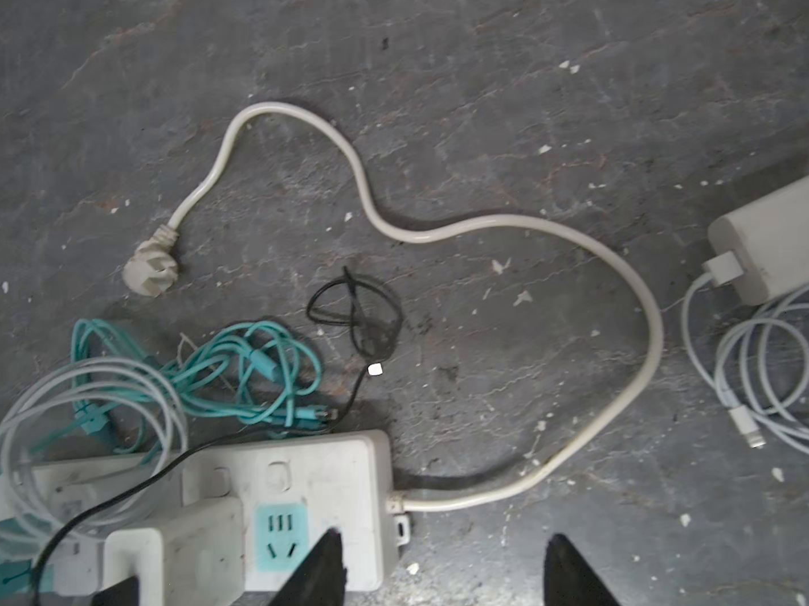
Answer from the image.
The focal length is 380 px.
Query: Suppose a pointer is wrongly resting on the plug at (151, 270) instead of the white adapter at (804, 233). To fix it, should it slide left or right in the picture?
1. right
2. left
Result: 1.
Query: Would pushing the plug to the right, as seen from the camera, move it toward the white adapter?
1. yes
2. no
Result: 1.
Query: If the camera's near clipping plane were pushed steadily outward, which of the plug or the white adapter would get clipped first?
1. the plug
2. the white adapter
Result: 2.
